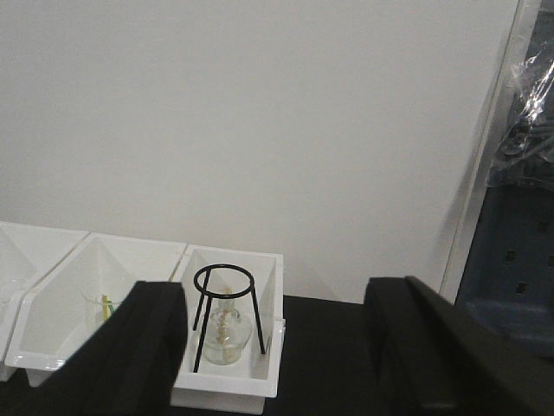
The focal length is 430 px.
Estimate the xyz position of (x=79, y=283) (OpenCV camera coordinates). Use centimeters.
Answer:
(-29.0, 13.0, 63.3)

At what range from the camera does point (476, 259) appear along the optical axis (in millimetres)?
720

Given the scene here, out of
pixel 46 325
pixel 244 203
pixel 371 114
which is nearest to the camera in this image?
pixel 46 325

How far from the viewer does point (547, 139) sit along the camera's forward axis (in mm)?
588

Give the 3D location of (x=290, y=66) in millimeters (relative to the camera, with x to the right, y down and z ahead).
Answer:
(21, -197, 654)

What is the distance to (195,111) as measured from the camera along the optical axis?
682mm

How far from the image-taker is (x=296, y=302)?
0.769m

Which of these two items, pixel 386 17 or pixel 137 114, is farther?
pixel 137 114

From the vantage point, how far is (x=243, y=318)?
1.971 ft

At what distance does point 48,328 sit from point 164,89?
37.6cm

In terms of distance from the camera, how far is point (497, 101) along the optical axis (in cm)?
65.0

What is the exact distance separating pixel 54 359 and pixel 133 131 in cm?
35.5

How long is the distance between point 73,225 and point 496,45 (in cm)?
74.4

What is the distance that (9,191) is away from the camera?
2.432 feet

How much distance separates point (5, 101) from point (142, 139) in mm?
223

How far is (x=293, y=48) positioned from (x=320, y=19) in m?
0.056

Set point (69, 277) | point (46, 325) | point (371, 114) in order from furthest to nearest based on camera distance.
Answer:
point (371, 114) > point (69, 277) > point (46, 325)

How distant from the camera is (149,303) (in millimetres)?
101

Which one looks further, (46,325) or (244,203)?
(244,203)

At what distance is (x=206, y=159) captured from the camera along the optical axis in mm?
708

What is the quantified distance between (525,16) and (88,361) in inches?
28.11

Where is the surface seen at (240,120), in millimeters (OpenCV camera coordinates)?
(-59, -119, 685)

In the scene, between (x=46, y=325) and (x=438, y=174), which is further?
(x=438, y=174)
